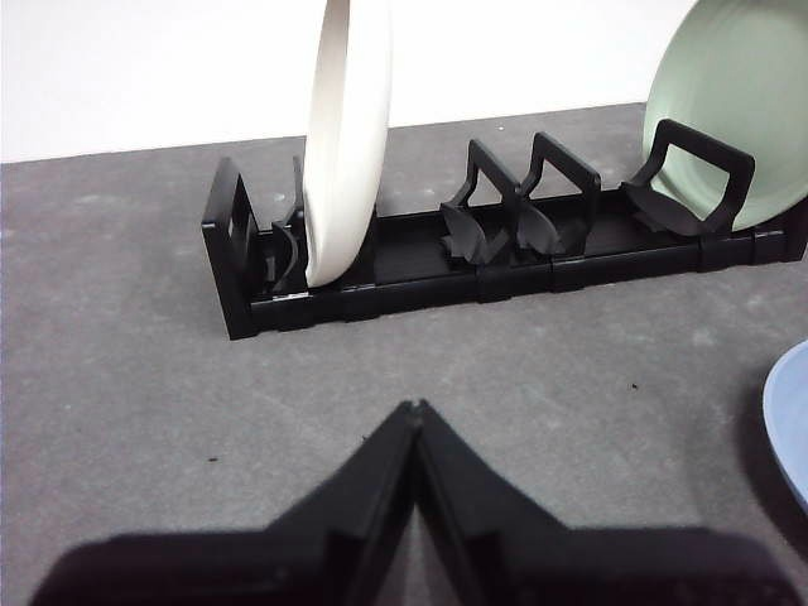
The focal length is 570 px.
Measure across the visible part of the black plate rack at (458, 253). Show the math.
True size ≈ 34.1 cm
Edge pixels: (209, 251), (751, 175)
Apparent size = √((751 - 209)² + (251 - 175)²) = 547 px
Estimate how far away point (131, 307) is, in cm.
39.2
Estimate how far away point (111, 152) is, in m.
0.688
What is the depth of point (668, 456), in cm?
26.6
